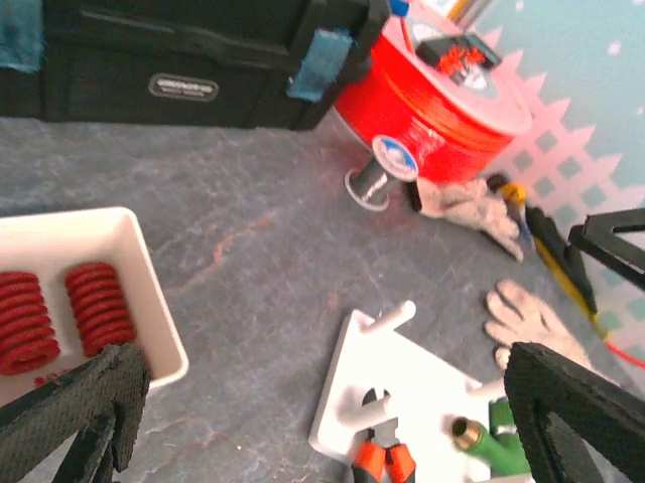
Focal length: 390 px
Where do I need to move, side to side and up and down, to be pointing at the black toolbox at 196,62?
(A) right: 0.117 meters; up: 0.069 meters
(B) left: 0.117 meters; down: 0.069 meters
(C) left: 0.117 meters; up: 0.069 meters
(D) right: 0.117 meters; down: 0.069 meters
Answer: C
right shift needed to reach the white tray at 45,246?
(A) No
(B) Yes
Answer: A
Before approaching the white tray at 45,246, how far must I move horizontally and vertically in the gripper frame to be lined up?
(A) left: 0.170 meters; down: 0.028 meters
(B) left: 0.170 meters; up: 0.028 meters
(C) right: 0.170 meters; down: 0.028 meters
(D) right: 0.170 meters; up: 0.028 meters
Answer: A
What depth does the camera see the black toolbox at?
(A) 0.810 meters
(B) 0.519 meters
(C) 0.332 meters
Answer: C
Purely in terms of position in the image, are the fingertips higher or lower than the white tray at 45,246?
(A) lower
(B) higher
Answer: A
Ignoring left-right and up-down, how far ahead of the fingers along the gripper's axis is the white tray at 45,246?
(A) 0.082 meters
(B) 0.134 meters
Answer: B
